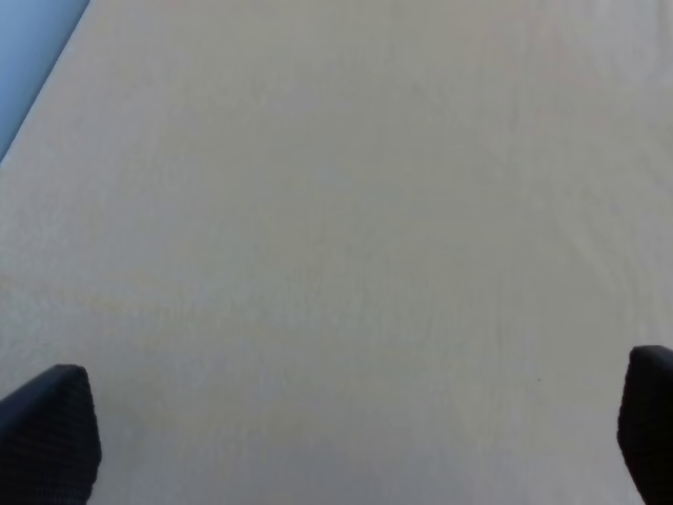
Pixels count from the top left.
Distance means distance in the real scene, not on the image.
point-to-point distance the spot at pixel <46, 389>–the spot at pixel <79, 396>:
1 cm
the spot at pixel <53, 439> distance from viewpoint:
10 cm
the spot at pixel <79, 396> camera distance:
12 cm
range to the spot at pixel <53, 447>:
10 cm
distance camera to the spot at pixel <45, 440>:
10 cm
the spot at pixel <44, 408> observed depth:
10 cm
